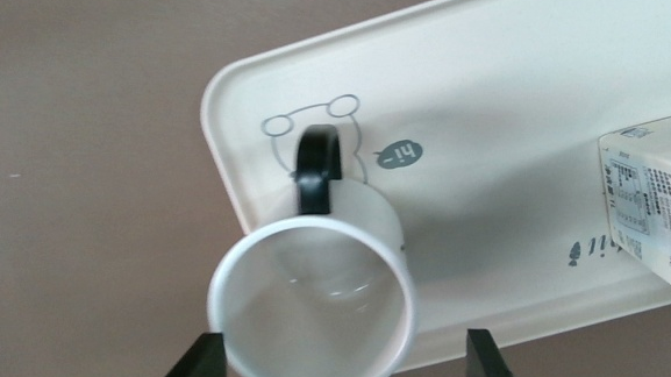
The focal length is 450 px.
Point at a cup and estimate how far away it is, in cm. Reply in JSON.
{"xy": [311, 303], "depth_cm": 28.5}
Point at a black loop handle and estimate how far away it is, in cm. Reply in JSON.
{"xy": [319, 151], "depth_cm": 20.8}
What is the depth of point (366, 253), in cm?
28.6
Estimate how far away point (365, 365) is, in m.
0.235
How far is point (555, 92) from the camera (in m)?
0.265
